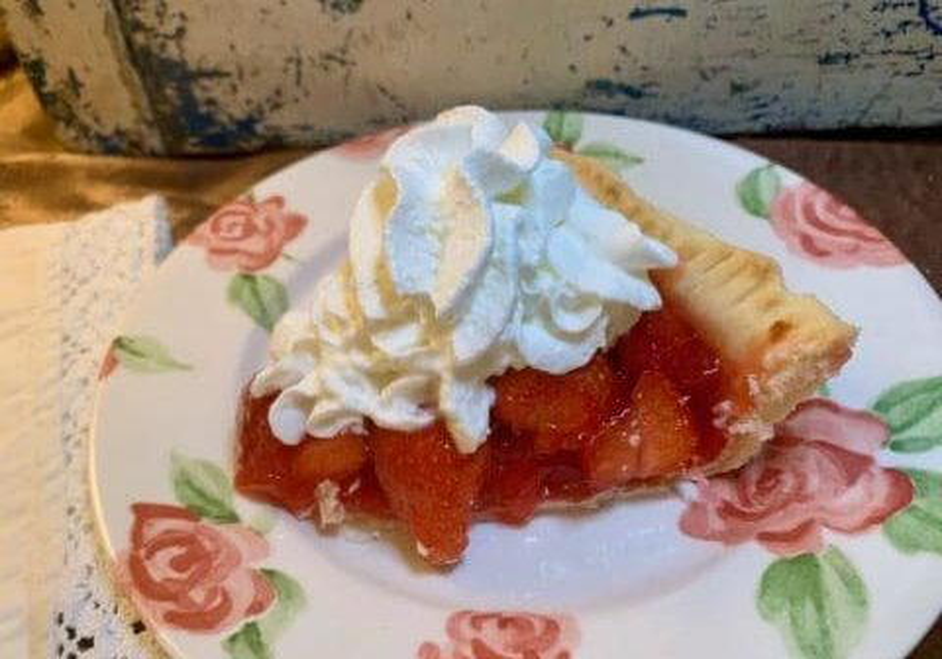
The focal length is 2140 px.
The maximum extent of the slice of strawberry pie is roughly 117mm.
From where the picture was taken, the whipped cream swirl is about 419mm away.
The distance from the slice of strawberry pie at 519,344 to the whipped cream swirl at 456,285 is 19mm.
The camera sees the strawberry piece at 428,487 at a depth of 430mm.
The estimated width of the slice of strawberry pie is 82mm.
